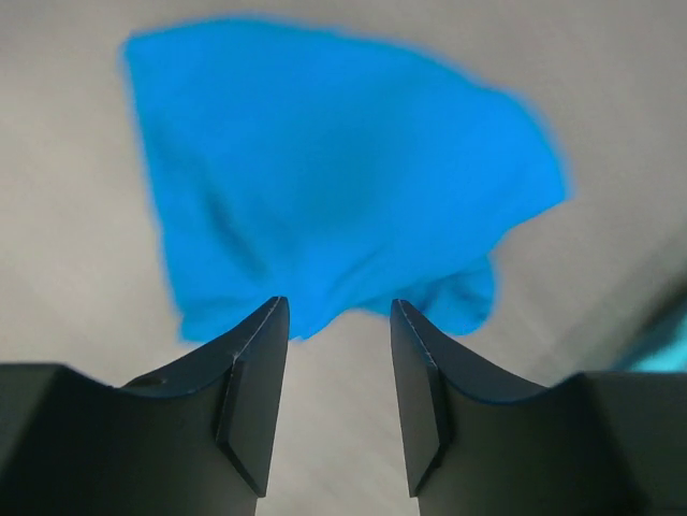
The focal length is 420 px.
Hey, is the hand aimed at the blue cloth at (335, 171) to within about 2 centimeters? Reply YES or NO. NO.
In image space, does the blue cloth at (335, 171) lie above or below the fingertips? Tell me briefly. The blue cloth at (335, 171) appears above the fingertips in the picture.
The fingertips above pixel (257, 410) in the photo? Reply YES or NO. YES.
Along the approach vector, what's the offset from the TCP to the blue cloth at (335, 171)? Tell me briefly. The axial distance from the jaws to the blue cloth at (335, 171) is 13.8 centimeters.
